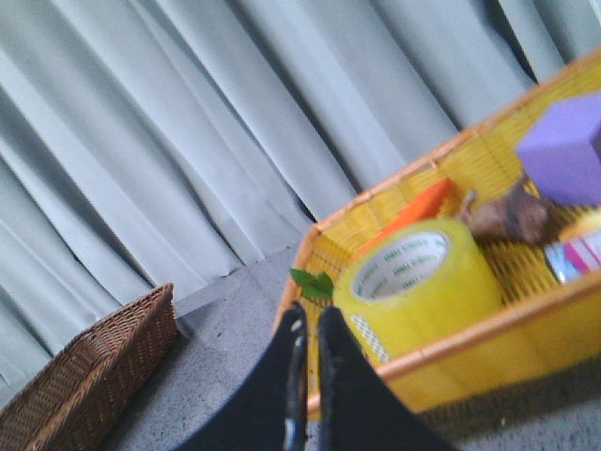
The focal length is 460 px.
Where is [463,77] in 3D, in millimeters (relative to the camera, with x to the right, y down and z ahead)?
(200, -173, 580)

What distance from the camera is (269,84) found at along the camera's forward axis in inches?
24.70

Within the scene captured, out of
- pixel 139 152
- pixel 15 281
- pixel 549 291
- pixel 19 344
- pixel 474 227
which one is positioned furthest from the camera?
pixel 19 344

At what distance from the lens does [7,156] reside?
76.9 centimetres

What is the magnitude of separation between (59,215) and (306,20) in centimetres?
53.8

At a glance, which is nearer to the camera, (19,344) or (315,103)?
(315,103)

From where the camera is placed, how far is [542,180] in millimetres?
356

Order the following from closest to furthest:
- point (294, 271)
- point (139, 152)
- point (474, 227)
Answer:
point (474, 227)
point (294, 271)
point (139, 152)

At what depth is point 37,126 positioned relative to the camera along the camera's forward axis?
0.735 m

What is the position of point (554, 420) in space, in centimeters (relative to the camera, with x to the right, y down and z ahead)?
(12.5, 10.2, 23.1)

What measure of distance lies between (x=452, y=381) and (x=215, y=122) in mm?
510

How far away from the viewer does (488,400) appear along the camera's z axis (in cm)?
26.4

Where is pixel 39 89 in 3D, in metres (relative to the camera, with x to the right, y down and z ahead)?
(-0.393, -0.187, 0.690)

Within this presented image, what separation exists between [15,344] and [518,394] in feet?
3.501

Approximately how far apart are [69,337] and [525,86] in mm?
940

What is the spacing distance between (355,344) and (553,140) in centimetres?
30.2

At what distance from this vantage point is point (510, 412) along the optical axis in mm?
249

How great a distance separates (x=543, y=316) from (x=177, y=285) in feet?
2.339

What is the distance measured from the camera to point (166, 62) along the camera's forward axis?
64.0cm

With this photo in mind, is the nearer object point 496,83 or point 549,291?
point 549,291

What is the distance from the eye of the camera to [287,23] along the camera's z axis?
60.2 cm

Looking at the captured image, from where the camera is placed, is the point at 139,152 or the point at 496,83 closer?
the point at 496,83

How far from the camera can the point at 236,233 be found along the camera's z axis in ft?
2.482
